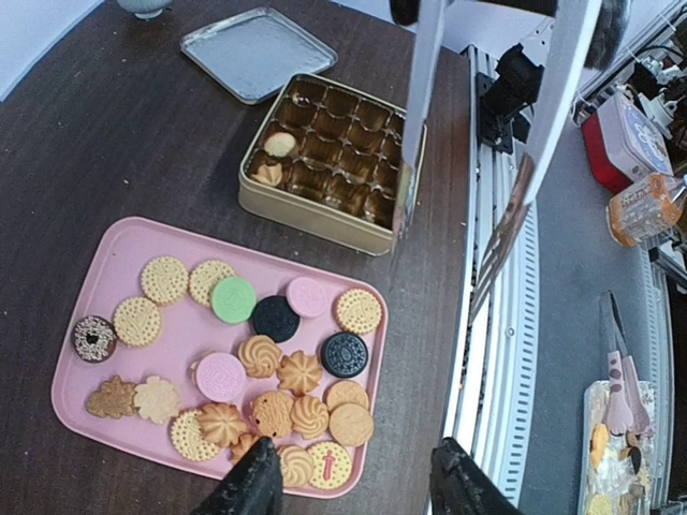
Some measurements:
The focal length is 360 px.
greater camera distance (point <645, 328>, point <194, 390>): point <645, 328>
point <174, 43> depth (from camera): 43.0 cm
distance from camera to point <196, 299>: 31.9 cm
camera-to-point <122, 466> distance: 25.4 cm
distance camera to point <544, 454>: 38.1 cm
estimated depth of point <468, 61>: 62.7 cm
